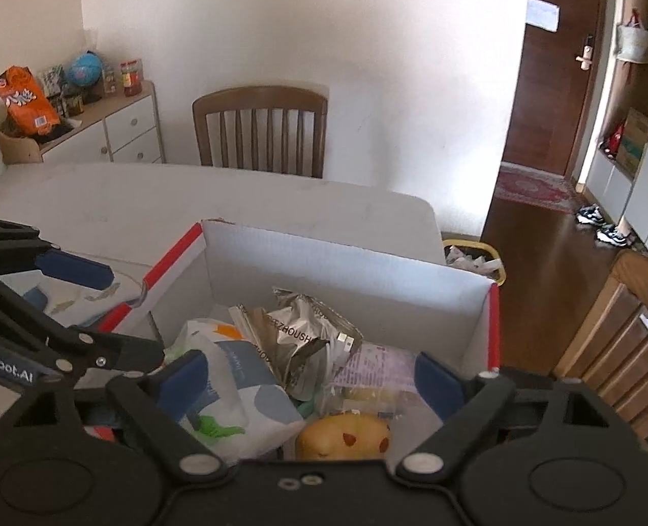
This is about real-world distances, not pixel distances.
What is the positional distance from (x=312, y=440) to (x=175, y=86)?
1367 mm

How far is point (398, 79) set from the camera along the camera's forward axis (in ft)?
3.555

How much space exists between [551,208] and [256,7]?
84.71 inches

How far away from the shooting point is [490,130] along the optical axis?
1.110 m

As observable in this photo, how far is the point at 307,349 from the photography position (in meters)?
0.297

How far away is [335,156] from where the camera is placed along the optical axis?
1.293 meters

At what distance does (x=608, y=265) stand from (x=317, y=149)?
1.801 metres

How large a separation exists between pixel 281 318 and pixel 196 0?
123.7cm

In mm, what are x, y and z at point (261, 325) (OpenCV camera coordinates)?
(-51, 52, 309)

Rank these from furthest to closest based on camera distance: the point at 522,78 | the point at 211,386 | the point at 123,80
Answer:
the point at 522,78 → the point at 123,80 → the point at 211,386

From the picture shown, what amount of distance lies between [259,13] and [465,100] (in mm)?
719

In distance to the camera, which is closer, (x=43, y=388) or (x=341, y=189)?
(x=43, y=388)

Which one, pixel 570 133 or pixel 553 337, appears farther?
pixel 570 133

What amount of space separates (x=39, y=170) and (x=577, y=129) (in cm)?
325.4

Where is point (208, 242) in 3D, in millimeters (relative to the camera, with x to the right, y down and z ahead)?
(-112, -20, 357)

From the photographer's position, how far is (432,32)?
0.961 metres

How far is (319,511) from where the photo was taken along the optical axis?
46 millimetres

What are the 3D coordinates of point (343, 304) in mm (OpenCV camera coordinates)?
(19, 39, 353)

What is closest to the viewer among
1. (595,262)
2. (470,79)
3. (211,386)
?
(211,386)

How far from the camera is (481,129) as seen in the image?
3.664ft

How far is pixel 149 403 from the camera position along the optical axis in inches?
2.89

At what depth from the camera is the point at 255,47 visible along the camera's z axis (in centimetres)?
109.6

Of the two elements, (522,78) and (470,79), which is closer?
(470,79)
